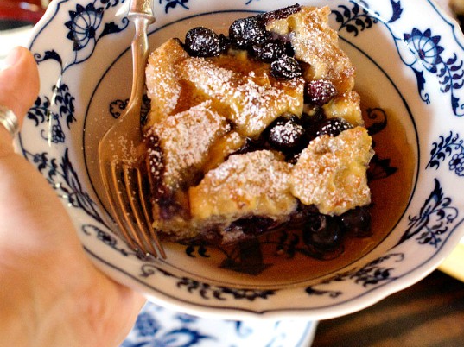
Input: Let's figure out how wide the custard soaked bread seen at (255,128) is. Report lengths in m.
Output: 0.097 m
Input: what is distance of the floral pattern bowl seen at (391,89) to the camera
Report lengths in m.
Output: 0.356 m
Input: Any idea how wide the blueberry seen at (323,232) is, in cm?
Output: 1.5 cm
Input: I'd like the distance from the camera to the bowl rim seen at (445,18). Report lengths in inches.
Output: 13.3 in
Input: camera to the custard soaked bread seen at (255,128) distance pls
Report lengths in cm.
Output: 32.7 cm
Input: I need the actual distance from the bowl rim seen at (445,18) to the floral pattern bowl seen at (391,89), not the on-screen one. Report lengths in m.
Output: 0.038 m
